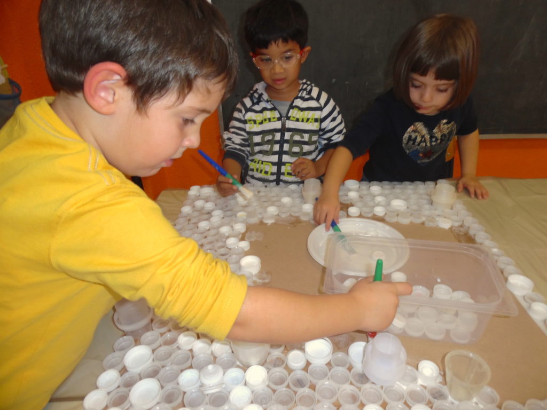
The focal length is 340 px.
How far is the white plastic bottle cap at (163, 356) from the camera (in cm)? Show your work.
Opposite edges: (153, 353), (173, 353)
Physical size ≈ 3.4 cm
Size in the image = 173 - 153 = 20 px
Distance = focal length · physical size / size in the image = 340 · 3.4 / 20 = 57.8 cm
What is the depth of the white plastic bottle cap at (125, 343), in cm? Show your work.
Opposite edges: (113, 351), (133, 338)
Physical size ≈ 4.1 cm
Size in the image = √((133 - 113)² + (351 - 338)²) = 24 px
Distance = focal length · physical size / size in the image = 340 · 4.1 / 24 = 58.1 cm
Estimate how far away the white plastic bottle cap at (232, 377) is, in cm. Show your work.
Opposite edges: (231, 367), (231, 389)
Physical size ≈ 3.4 cm
Size in the image = 389 - 367 = 22 px
Distance = focal length · physical size / size in the image = 340 · 3.4 / 22 = 52.5 cm
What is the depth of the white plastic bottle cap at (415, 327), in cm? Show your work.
Opposite edges: (404, 327), (424, 327)
Physical size ≈ 3.5 cm
Size in the image = 424 - 404 = 20 px
Distance = focal length · physical size / size in the image = 340 · 3.5 / 20 = 59.5 cm
